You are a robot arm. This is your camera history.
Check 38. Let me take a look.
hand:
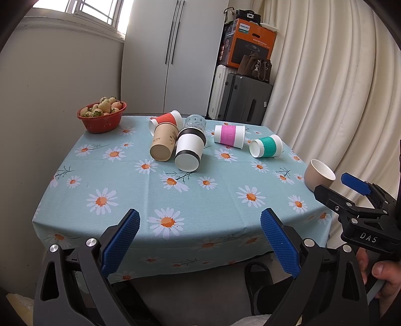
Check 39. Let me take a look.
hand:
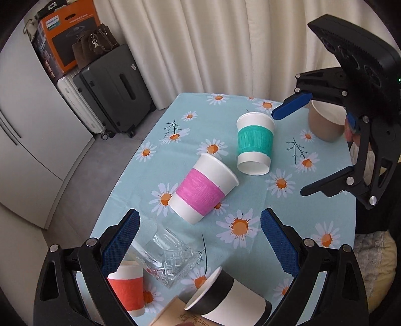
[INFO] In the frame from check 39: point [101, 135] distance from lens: 1.14 meters
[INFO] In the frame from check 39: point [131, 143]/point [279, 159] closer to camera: point [279, 159]
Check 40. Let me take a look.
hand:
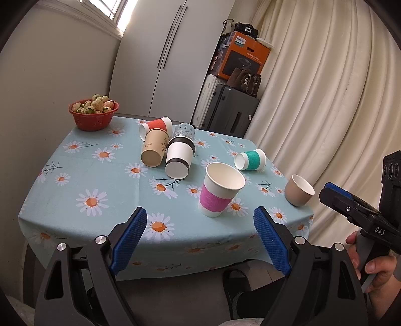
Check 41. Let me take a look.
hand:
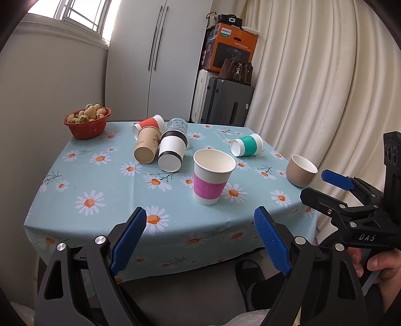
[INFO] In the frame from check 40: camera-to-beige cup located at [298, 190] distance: 0.39 meters
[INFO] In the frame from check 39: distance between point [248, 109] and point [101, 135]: 1.27 meters
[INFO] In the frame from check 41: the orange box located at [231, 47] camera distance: 1.15 meters
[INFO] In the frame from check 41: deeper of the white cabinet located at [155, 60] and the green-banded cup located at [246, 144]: the white cabinet
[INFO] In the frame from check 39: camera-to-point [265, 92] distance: 0.72 meters
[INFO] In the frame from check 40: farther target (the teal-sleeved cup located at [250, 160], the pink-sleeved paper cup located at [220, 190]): the teal-sleeved cup
